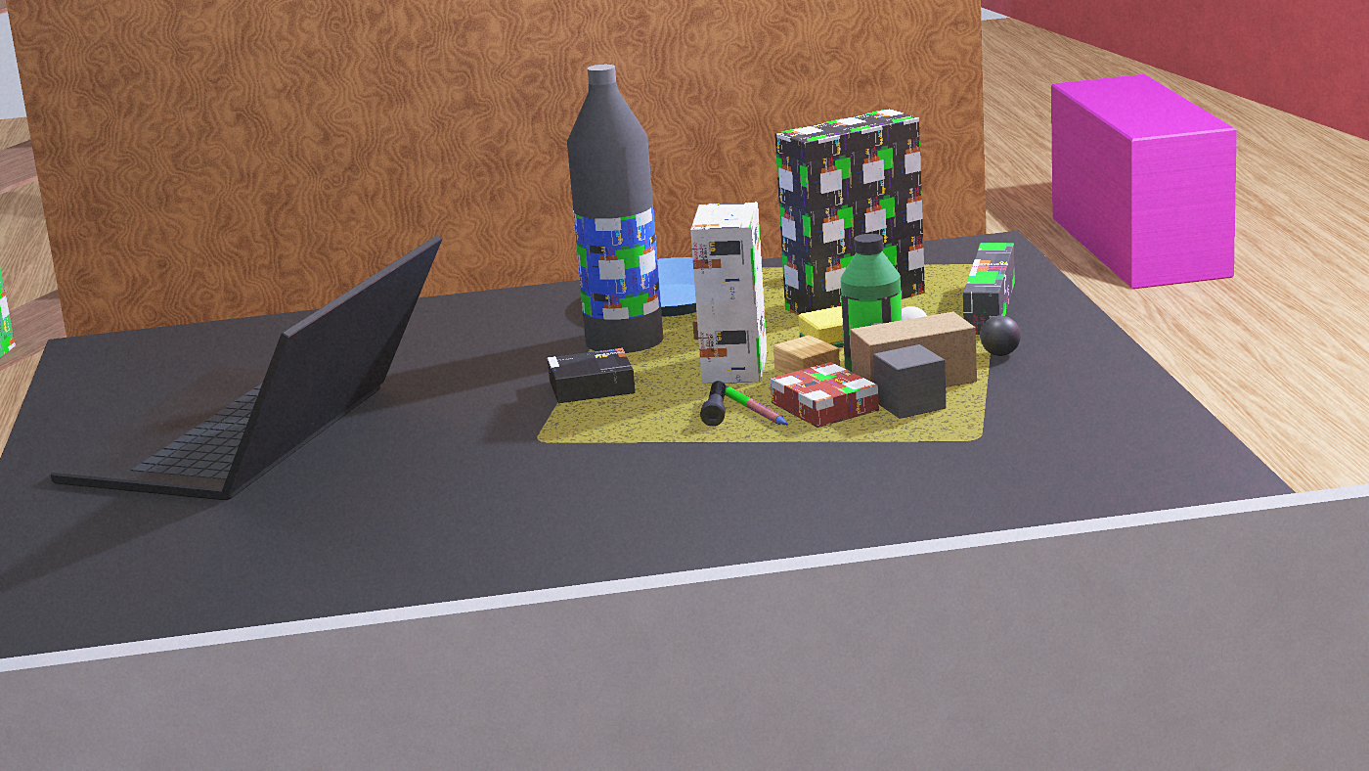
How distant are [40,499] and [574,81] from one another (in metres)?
0.957

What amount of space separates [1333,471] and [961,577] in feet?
6.833

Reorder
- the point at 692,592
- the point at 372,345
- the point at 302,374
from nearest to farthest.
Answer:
1. the point at 692,592
2. the point at 302,374
3. the point at 372,345

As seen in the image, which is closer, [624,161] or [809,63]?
[624,161]

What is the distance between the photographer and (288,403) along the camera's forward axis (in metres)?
2.095

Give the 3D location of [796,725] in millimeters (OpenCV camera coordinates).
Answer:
(81, 245, 1564)

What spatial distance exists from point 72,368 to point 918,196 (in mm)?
987

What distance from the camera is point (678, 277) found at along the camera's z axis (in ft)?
8.579

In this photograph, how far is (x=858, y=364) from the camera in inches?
87.95

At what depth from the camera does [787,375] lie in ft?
7.273

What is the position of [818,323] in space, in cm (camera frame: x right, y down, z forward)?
(14.6, -6.8, 236.3)

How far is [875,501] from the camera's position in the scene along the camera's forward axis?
6.480ft

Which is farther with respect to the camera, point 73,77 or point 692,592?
point 73,77

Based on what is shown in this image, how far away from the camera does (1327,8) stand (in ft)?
17.501

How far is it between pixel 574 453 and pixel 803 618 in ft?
2.093

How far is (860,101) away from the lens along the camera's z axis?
111.80 inches

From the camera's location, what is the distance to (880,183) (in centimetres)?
244.5

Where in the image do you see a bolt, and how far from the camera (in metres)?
(714,405), 2.166 metres
